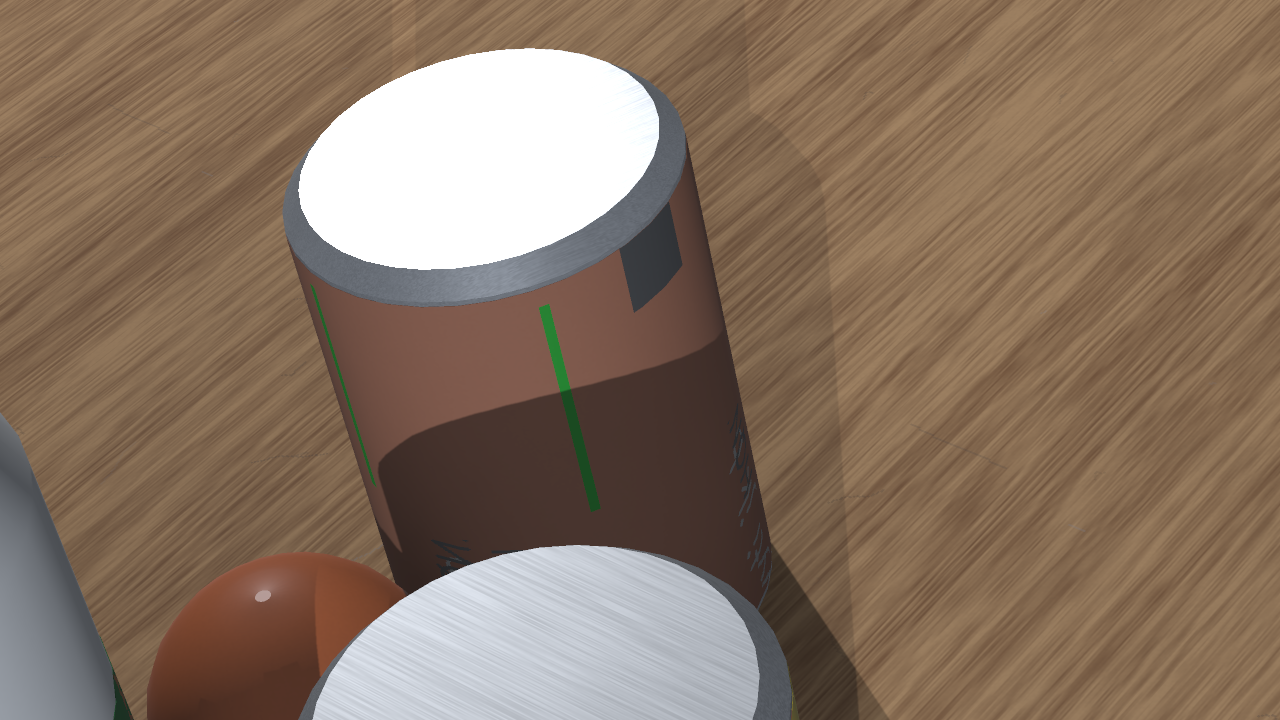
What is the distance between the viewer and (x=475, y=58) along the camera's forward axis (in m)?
0.581

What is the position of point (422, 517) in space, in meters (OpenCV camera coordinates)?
(-0.040, 0.029, 0.572)

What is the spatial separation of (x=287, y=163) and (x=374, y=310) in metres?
0.233

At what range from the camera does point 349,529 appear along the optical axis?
0.654 meters

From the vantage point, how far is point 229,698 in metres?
0.548

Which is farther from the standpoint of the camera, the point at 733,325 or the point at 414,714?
the point at 733,325

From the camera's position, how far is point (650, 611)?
0.458 meters

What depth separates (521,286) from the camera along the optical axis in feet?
1.741

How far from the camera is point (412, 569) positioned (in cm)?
58.8

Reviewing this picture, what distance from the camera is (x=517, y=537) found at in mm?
566

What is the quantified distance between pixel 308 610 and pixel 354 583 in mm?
12

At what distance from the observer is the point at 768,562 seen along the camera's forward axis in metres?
0.613

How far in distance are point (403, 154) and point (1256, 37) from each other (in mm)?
257

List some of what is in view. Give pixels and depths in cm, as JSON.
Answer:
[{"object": "can", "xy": [527, 319], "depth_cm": 53.5}]

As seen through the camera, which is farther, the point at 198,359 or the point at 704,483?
the point at 198,359

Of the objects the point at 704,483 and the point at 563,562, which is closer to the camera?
the point at 563,562

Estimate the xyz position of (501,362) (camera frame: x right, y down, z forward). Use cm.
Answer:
(-2.4, 0.0, 54.0)

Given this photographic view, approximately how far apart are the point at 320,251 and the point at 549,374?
0.046 metres
